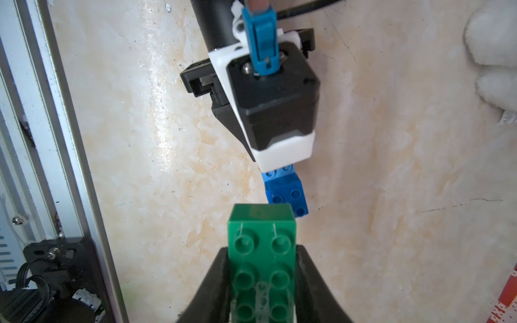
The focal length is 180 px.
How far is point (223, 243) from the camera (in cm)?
26.5
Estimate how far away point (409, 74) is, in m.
0.225
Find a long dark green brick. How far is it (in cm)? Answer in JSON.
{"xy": [261, 232], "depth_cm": 8.3}
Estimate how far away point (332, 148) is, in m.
0.242
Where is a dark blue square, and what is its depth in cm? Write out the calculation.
Pixel: (286, 195)
Edge pixels: (267, 198), (303, 188)
Apparent size = √((303 − 267)² + (198 − 188)²) = 37 px
Physical size ≈ 3.2 cm
Depth = focal length × physical size ÷ apparent size = 180 × 3.2 ÷ 37 = 15.6 cm
